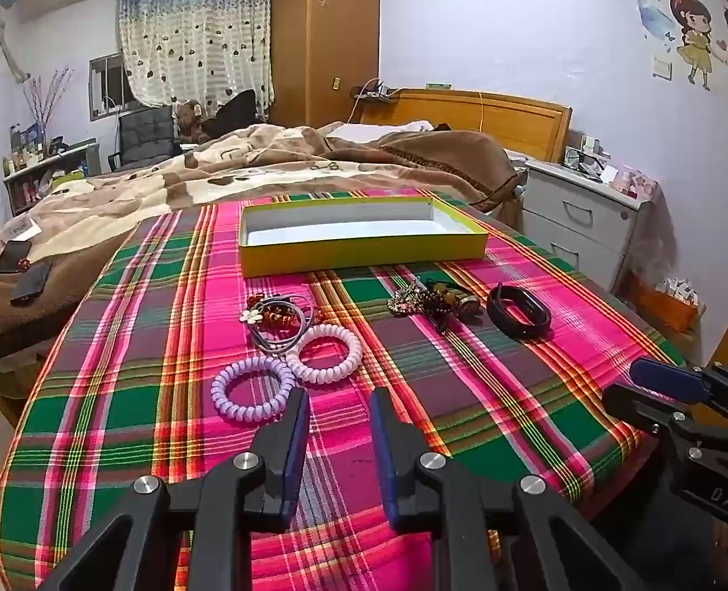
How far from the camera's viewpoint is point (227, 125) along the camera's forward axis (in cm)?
215.2

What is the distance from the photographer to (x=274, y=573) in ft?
0.326

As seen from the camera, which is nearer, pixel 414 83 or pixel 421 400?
pixel 421 400

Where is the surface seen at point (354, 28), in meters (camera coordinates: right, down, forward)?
(-0.031, -1.862, 1.754)

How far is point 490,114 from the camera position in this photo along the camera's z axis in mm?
1347

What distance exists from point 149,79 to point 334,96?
148.2 centimetres

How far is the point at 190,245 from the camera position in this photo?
0.380 metres

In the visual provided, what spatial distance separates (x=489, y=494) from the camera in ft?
0.221

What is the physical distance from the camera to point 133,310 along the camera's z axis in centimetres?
25.3

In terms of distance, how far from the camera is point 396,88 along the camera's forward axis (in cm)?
190.4

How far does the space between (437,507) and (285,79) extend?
2.669 meters

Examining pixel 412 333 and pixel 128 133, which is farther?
pixel 128 133

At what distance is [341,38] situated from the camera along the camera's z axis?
1750 mm

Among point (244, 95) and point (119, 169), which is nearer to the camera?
point (119, 169)

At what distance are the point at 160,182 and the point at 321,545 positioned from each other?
1121mm

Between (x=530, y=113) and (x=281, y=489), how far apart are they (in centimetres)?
159.1

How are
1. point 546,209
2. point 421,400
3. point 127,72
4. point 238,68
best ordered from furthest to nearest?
point 238,68, point 127,72, point 546,209, point 421,400

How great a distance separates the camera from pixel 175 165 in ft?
3.634

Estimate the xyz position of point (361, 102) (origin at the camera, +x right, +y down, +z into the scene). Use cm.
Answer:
(-0.1, -134.3, 203.4)

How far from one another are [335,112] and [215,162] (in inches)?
45.17

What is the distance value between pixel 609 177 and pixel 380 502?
118.6 cm

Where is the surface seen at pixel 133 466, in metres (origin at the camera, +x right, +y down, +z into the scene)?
(-0.124, 0.092, 0.130)

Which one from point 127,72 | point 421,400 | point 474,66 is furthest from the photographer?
point 127,72
